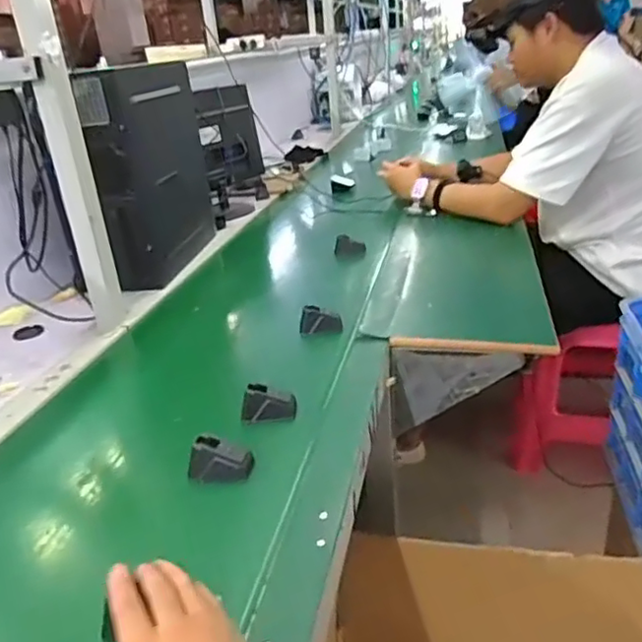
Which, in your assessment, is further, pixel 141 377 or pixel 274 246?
pixel 274 246

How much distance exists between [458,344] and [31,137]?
76.2cm

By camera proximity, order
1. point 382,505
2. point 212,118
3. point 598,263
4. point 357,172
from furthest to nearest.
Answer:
point 357,172
point 212,118
point 598,263
point 382,505

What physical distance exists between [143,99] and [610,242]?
1055 mm

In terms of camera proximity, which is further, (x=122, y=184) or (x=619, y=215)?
(x=619, y=215)

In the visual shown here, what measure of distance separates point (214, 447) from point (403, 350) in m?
0.365

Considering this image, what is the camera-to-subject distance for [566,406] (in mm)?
1961

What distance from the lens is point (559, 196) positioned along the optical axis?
4.470 ft

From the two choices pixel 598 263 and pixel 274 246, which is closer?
pixel 598 263

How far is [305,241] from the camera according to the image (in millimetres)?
1745

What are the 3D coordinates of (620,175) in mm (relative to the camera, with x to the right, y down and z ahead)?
(659, -319, 1330)

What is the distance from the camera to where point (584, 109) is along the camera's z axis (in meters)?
1.290

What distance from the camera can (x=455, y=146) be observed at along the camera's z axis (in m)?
2.402

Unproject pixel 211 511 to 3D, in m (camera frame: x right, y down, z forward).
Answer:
(-0.197, 0.341, 1.083)

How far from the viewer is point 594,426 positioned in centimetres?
148.7

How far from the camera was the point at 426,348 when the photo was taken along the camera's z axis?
2.976 ft

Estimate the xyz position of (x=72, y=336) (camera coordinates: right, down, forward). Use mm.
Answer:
(-424, 26, 1030)

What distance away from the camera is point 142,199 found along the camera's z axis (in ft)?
3.679

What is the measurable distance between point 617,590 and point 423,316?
0.958m

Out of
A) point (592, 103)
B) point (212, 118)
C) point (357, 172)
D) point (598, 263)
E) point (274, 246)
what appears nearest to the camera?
point (592, 103)

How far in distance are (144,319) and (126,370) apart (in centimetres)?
9.9

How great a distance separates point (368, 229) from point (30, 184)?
77.4cm

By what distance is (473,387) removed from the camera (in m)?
0.939
